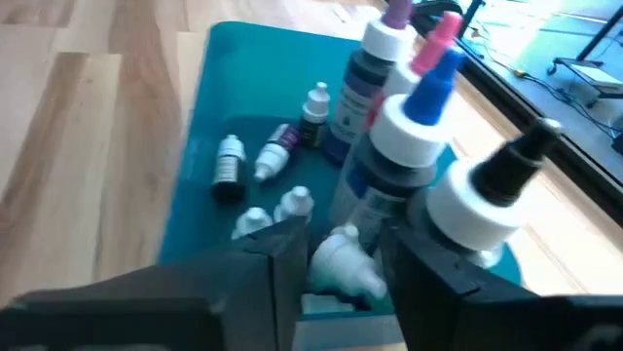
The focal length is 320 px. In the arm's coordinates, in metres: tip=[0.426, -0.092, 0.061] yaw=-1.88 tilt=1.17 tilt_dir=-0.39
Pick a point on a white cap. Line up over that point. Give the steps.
White cap: at (410, 141)
Where the gripper would land: (332, 268)
Offset right in the image ≈ 0.018 m
Offset up in the image ≈ 0.022 m
Image right, in the arm's axes = (cos(yaw), sin(yaw)) = (cos(-1.88), sin(-1.88)) = (-0.304, -0.953)
Image up, in the arm's axes = (-sin(yaw), cos(yaw)) = (0.953, -0.304)
Move = offset right × image right + offset up × image up = 0.018 × (-0.304, -0.953) + 0.022 × (0.953, -0.304) = (0.015, -0.024) m
Target = tip + move = (0.426, -0.092) + (0.015, -0.024) = (0.441, -0.116) m
Distance to move = √(0.015² + (-0.024)²) = 0.028 m
Lined up before the move (within 0.02 m)? 0.028 ≥ 0.02, so no
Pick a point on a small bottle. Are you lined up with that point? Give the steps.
Small bottle: at (228, 189)
Where the gripper would land: (332, 268)
Offset right in the image ≈ -0.052 m
Offset up in the image ≈ 0.059 m
Image right, in the arm's axes = (cos(yaw), sin(yaw)) = (cos(-1.88), sin(-1.88)) = (-0.304, -0.953)
Image up, in the arm's axes = (-sin(yaw), cos(yaw)) = (0.953, -0.304)
Move = offset right × image right + offset up × image up = -0.052 × (-0.304, -0.953) + 0.059 × (0.953, -0.304) = (0.072, 0.032) m
Target = tip + move = (0.426, -0.092) + (0.072, 0.032) = (0.498, -0.060) m
Distance to move = √(0.072² + 0.032²) = 0.079 m
Lined up (within 0.02 m)? 0.079 ≥ 0.02, so no
